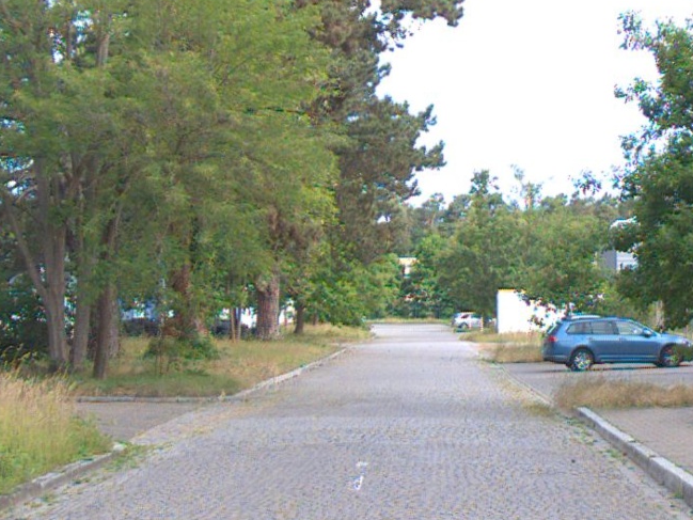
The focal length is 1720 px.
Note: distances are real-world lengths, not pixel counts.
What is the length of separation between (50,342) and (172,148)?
5196 millimetres

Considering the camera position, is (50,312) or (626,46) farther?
(50,312)

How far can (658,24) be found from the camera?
31094mm

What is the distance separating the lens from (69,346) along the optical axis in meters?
35.3

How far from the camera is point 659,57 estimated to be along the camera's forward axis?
29.6m

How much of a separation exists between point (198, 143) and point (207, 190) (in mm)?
877

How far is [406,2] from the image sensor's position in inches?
1799

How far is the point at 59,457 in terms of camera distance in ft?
59.7

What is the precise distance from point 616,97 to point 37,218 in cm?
1356

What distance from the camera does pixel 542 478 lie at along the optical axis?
1684cm

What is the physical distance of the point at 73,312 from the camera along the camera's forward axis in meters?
36.8

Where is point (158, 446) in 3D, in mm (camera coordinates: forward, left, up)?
(22081, 2366, -2266)

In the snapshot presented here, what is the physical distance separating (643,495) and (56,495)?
548 centimetres

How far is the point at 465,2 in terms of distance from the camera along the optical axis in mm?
46610

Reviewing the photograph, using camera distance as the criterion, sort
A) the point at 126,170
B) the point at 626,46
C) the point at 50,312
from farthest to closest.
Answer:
the point at 50,312 > the point at 126,170 > the point at 626,46

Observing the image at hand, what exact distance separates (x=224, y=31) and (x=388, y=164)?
110 ft

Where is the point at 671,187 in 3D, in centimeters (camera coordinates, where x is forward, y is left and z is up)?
(2783, -529, 113)

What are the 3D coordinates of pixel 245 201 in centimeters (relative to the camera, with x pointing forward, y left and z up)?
(3501, 201, 111)

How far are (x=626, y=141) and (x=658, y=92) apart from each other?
2.31 metres

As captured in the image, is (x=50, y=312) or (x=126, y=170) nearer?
(x=126, y=170)

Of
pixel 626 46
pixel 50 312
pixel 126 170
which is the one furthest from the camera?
pixel 50 312

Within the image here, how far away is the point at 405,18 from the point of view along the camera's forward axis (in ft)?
149
